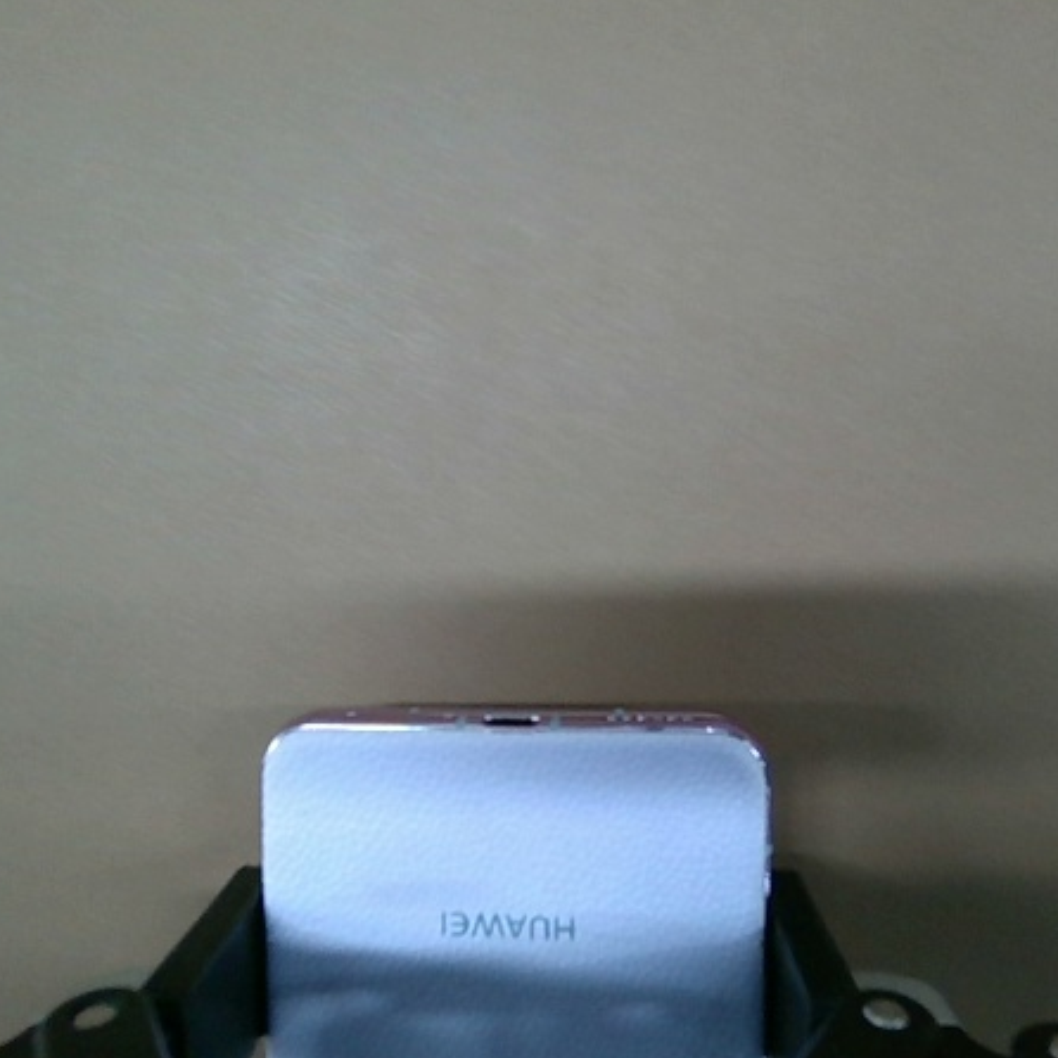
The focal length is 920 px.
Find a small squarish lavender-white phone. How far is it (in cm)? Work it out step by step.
Position in the image: (513, 897)
Edges: (266, 909), (765, 909)
Size in pixels = 765 - 266 = 499 px
Real size ≈ 7.0 cm
Distance from the camera = focal length × real size / size in pixels = 920 × 7.0 / 499 = 12.9 cm
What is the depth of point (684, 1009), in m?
0.129
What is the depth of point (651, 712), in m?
0.147
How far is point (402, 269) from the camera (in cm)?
15.8
